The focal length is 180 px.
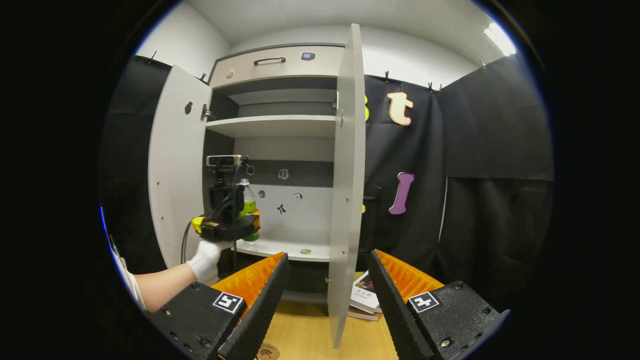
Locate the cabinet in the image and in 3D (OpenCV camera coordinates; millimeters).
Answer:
(277,124), at (-135, -200, 537)

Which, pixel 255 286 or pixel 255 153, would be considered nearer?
pixel 255 286

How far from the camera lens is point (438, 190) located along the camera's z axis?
1.023 meters

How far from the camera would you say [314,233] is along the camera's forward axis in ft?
2.472

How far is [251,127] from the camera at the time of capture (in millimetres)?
553

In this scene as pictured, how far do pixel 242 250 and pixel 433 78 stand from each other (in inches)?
68.56

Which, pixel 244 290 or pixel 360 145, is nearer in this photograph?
pixel 244 290

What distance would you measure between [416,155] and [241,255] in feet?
3.862

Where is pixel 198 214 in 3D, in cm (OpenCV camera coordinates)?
(-43.3, 13.0, 52.0)

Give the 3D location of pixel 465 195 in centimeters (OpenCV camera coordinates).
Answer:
(90.5, 8.6, 84.1)

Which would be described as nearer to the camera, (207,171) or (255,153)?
(207,171)

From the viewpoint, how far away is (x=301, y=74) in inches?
18.21

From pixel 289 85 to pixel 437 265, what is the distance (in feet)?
5.064

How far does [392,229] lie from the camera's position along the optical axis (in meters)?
1.057

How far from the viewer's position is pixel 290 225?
806 mm

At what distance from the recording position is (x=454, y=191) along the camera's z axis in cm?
93.7

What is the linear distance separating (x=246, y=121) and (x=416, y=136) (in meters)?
0.983

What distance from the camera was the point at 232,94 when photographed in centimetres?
58.3
